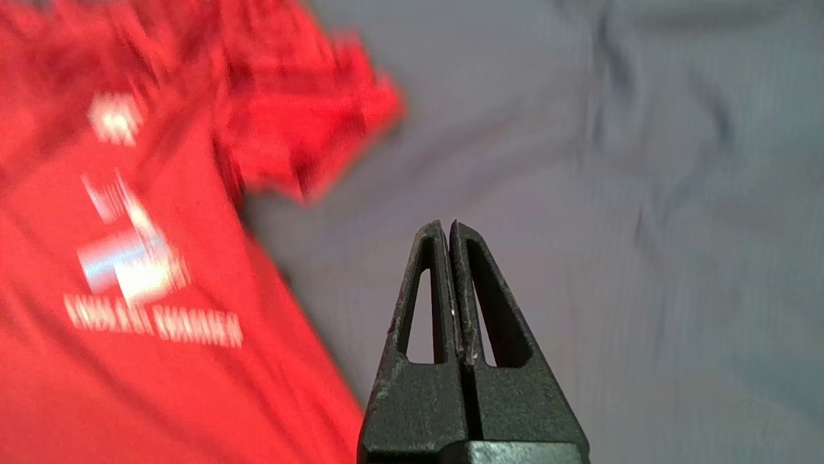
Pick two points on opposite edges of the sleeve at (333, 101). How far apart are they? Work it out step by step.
True span ≈ 13.8 cm
Opposite edges: (225, 98), (401, 104)
Span in the image = sqrt((401 - 225)^2 + (104 - 98)^2) = 176 px
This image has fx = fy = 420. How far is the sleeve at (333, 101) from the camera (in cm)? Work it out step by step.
Distance = focal length * true span / span in the image = 420 * 13.8 / 176 = 32.9 cm
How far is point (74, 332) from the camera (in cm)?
31.4
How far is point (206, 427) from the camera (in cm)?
30.8
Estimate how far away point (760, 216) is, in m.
0.302
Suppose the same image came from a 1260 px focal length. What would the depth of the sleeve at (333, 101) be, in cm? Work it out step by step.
Distance = focal length * true span / span in the image = 1260 * 13.8 / 176 = 98.8 cm
